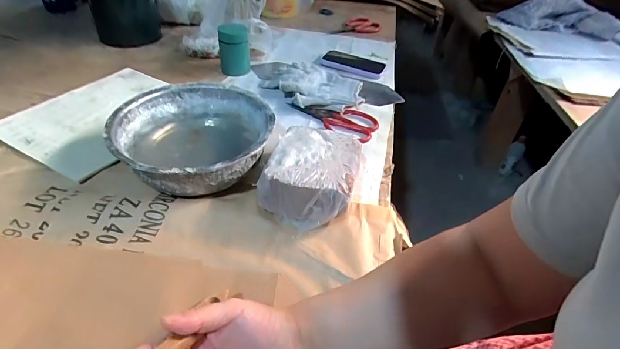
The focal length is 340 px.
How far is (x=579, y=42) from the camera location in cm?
132.2

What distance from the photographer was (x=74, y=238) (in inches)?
16.19

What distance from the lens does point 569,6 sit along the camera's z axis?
4.803ft

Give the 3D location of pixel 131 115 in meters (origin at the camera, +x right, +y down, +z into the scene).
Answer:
(-0.262, -0.087, 0.506)

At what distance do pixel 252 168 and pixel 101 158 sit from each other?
0.719ft

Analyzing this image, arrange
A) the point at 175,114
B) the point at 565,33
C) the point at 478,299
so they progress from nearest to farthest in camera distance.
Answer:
the point at 478,299
the point at 175,114
the point at 565,33

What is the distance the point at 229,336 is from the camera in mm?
278

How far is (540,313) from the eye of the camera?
0.302m

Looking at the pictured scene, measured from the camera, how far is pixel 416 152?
1669mm

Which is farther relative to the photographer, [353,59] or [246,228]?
[353,59]

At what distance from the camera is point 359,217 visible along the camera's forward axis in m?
0.465

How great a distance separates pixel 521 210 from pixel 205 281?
1.026 feet

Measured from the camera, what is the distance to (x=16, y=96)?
642 millimetres

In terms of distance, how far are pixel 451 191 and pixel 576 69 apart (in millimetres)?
651

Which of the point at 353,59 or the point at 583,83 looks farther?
the point at 583,83

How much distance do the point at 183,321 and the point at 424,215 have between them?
1.451 metres

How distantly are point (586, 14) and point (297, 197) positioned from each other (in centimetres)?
169.3

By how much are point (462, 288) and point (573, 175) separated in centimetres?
12.5

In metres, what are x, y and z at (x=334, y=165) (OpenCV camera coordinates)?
(0.032, -0.011, 0.447)

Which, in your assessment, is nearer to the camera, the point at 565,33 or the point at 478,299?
the point at 478,299

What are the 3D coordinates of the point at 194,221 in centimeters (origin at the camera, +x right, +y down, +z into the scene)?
(-14.4, 5.9, 43.0)

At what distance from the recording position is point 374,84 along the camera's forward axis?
30.72 inches

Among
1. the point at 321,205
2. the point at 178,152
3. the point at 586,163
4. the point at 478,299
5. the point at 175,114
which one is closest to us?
the point at 586,163
